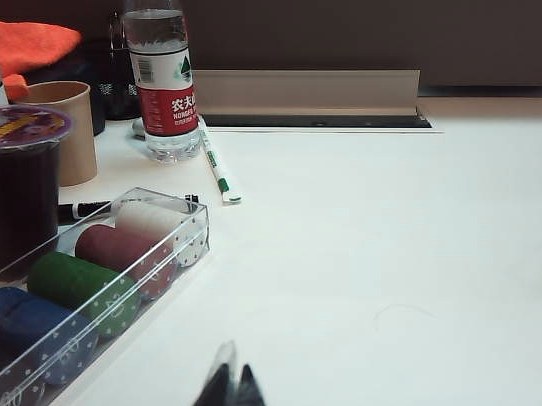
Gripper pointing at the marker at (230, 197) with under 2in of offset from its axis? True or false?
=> False.
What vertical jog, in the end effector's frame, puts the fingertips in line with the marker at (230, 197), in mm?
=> Down 136mm.
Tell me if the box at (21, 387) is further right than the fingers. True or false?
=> False.
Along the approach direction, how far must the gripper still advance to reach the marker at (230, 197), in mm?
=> 331mm.
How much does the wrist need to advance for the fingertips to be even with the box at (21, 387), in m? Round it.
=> 0.09m.
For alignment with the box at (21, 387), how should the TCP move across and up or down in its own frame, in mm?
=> Left 125mm, then down 121mm.
